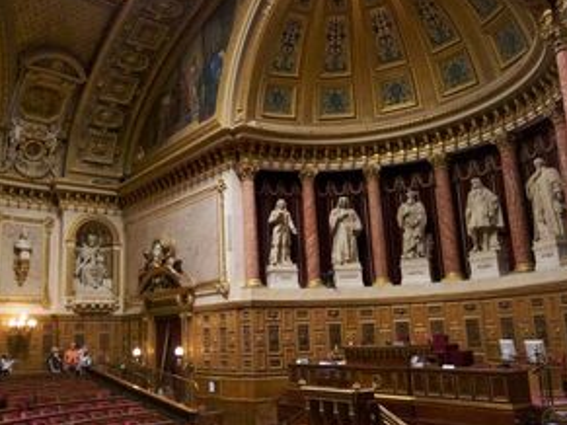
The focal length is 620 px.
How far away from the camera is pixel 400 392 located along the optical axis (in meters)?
11.9

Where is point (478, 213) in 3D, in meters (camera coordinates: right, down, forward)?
(5.12, 0.02, 17.20)

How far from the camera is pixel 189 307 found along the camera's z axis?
1888 centimetres

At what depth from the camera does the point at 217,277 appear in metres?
18.2

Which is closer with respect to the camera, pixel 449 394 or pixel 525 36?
pixel 449 394

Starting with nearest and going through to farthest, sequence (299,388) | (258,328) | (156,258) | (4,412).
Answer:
(4,412) → (299,388) → (258,328) → (156,258)

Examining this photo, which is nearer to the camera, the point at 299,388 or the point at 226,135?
the point at 299,388

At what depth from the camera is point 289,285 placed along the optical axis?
58.7 ft

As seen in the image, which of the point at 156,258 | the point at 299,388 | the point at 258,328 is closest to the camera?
the point at 299,388

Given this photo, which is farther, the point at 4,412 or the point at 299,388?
the point at 299,388

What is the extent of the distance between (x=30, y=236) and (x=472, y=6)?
1604 cm

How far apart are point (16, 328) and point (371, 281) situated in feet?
38.9

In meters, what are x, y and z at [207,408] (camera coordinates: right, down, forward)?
(-2.07, 5.25, 16.49)

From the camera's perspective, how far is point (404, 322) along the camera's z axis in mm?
17311

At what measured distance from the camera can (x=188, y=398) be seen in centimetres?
1650

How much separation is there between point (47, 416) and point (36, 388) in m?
5.05

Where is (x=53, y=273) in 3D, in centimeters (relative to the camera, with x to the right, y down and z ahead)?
(-834, 223, 2157)

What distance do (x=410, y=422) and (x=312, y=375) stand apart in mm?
2998

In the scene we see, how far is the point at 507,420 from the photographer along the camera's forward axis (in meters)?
10.1

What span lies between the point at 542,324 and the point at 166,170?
11993 mm

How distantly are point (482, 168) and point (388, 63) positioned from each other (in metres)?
4.17

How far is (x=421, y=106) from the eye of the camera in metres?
18.7

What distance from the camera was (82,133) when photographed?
75.5 ft
